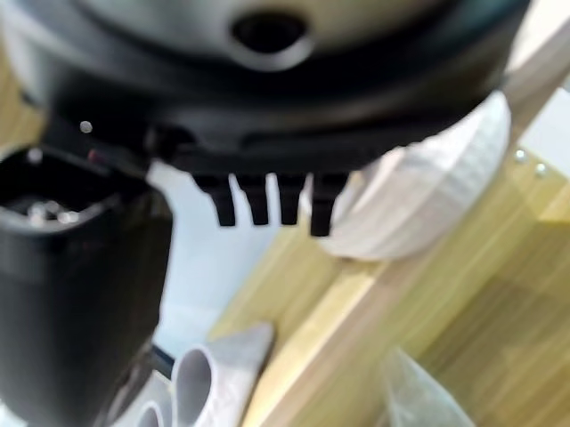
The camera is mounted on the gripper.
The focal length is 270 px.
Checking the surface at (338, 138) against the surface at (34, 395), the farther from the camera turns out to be the surface at (34, 395).
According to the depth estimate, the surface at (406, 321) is 33 centimetres from the camera.
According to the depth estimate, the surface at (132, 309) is 9 centimetres from the camera.
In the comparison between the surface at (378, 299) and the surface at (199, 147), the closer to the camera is the surface at (199, 147).
